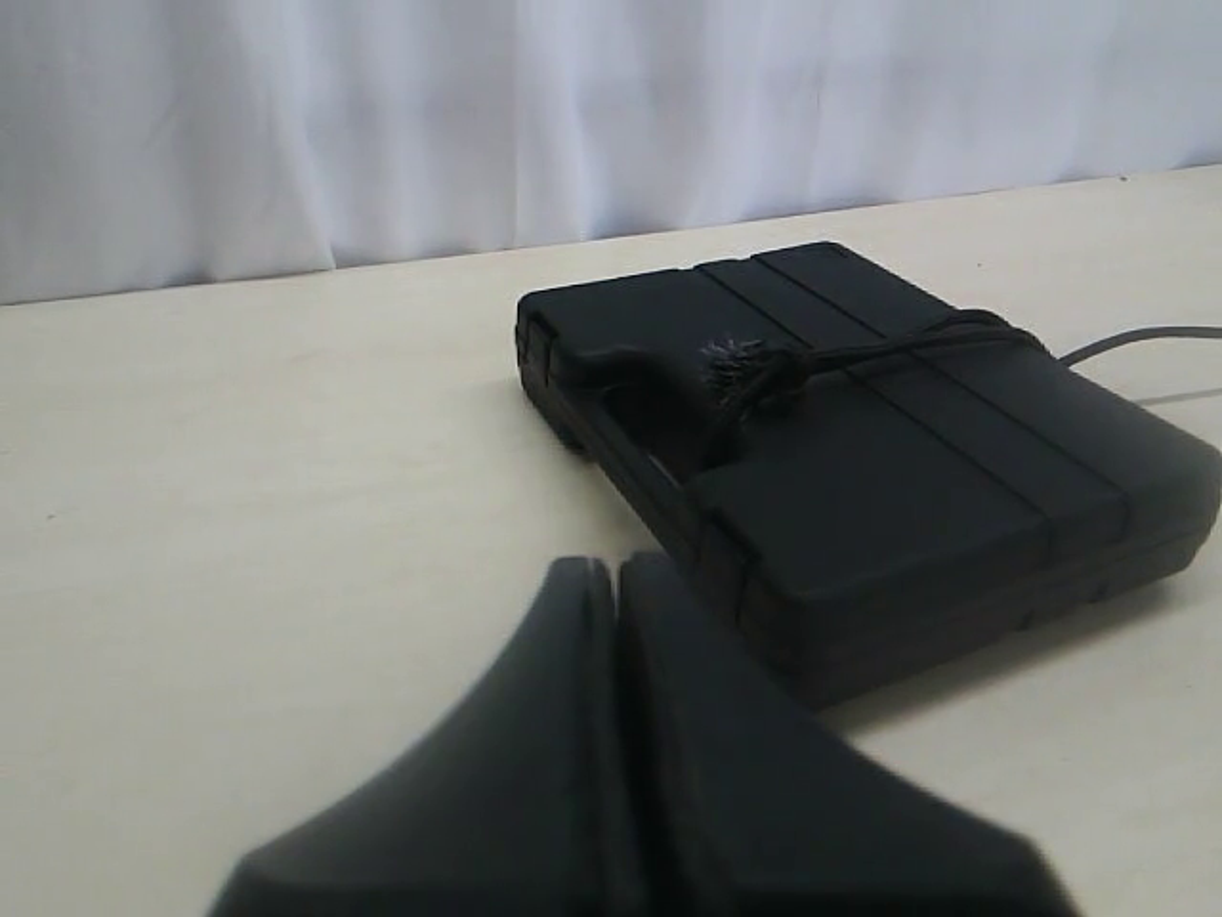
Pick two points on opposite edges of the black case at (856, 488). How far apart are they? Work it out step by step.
True size: about 28.8 cm
Edge pixels: (522, 302), (1071, 608)
Size in the image = sqrt((1071 - 522)^2 + (608 - 302)^2) = 629 px
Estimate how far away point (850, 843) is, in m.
0.056
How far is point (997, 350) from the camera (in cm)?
43.8
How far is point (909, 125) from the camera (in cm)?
75.4
